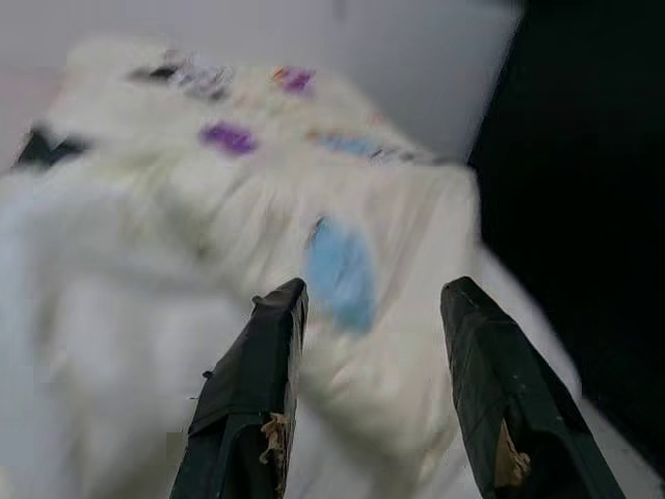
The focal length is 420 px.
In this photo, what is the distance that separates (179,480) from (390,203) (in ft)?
1.23

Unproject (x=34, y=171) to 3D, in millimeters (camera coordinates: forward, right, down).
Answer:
(449, -319, -78)

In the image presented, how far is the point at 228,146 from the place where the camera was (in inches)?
23.65

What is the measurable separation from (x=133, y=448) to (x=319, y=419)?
0.411 ft

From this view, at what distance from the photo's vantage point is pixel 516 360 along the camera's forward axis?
73 millimetres

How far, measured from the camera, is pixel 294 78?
3.045 feet

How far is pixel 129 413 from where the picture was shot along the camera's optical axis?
231mm

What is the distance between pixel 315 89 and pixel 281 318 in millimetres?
896

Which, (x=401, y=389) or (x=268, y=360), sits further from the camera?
(x=401, y=389)

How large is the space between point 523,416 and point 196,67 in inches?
36.74

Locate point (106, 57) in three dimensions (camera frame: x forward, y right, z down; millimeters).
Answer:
(824, -444, -366)

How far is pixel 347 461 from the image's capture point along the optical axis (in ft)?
1.03

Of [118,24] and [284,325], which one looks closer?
[284,325]

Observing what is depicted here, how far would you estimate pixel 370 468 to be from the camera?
1.045 feet

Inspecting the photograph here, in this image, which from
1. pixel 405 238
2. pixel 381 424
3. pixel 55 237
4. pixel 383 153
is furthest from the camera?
pixel 383 153

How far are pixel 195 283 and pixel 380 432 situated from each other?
0.528ft

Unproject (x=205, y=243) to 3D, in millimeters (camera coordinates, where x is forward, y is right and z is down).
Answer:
(290, -87, 0)

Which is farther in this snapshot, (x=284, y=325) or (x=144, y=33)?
(x=144, y=33)

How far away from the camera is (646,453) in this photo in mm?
847

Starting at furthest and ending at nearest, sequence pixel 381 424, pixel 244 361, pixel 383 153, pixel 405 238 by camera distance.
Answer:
1. pixel 383 153
2. pixel 405 238
3. pixel 381 424
4. pixel 244 361

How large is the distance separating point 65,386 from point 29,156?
1.152ft

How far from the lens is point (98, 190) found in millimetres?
259

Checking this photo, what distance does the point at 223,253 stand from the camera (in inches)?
11.24
